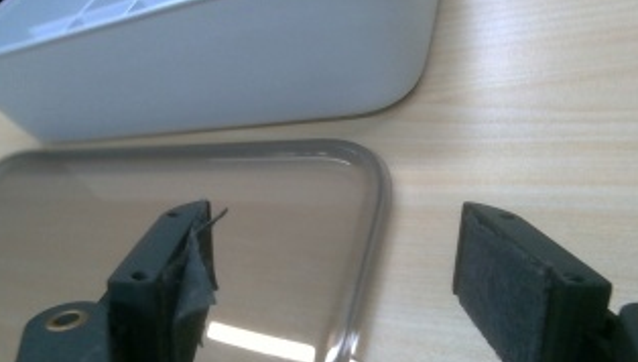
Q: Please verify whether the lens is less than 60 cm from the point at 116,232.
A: yes
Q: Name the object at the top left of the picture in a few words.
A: light blue-grey plastic bin
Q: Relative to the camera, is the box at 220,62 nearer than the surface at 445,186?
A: no
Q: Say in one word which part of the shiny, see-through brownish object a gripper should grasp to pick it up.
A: Rim
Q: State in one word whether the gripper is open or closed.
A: Open
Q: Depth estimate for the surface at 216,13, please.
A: 19 cm
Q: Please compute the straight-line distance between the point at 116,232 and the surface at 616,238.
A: 23 cm
